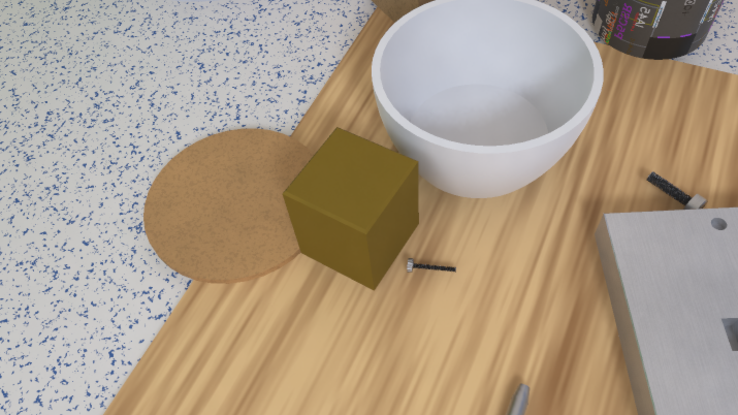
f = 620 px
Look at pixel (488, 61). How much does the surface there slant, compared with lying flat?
69°
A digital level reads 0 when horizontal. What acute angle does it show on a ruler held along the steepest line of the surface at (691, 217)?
0°
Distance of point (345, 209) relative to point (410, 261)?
5.5 cm
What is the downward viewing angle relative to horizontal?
55°
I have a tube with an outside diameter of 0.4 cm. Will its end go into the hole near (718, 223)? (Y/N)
Y
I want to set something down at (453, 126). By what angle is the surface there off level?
0°
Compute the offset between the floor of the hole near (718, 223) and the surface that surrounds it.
0.5 cm
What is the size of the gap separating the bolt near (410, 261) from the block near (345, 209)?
0.6 cm
